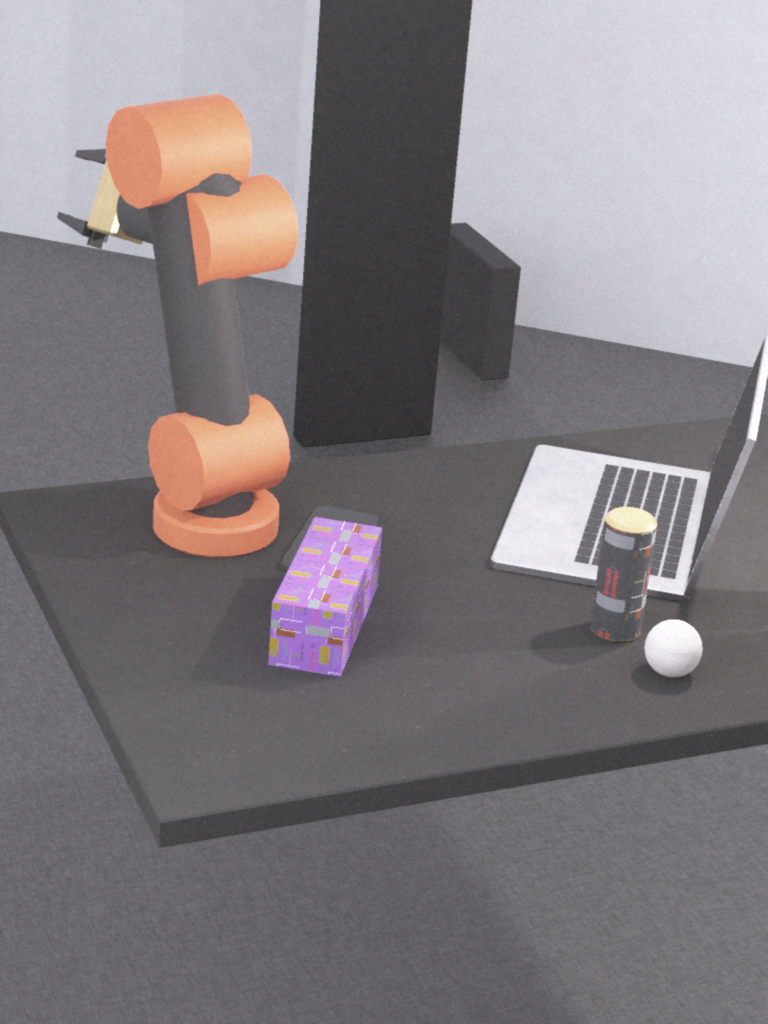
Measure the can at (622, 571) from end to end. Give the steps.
Physical size ≈ 13.9 cm
Edge pixels: (613, 641), (632, 508)
Size in the image = √((632 - 613)² + (641 - 508)²) = 134 px
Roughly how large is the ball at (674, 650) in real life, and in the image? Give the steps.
Physical size ≈ 5.6 cm
Edge pixels: (674, 620), (674, 676)
Size in the image = 676 - 620 = 56 px
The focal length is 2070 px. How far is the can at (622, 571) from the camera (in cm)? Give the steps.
Distance = focal length · physical size / size in the image = 2070 · 13.9 / 134 = 214.7 cm
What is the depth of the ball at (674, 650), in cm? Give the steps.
Distance = focal length · physical size / size in the image = 2070 · 5.6 / 56 = 207.0 cm
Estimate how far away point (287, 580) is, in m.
2.053
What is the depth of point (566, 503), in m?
2.394
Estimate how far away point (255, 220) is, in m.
2.167
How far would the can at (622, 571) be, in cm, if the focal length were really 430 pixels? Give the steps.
Distance = focal length · physical size / size in the image = 430 · 13.9 / 134 = 44.6 cm
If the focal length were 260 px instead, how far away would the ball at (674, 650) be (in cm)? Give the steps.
Distance = focal length · physical size / size in the image = 260 · 5.6 / 56 = 26.0 cm
